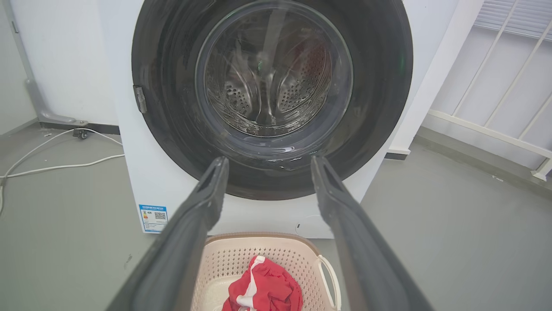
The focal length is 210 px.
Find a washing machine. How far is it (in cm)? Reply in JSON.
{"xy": [263, 82], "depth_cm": 78.5}
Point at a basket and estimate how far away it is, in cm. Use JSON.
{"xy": [230, 249], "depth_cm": 52.5}
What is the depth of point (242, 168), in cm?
47.8
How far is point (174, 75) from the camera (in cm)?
37.7
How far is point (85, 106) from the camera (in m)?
0.978
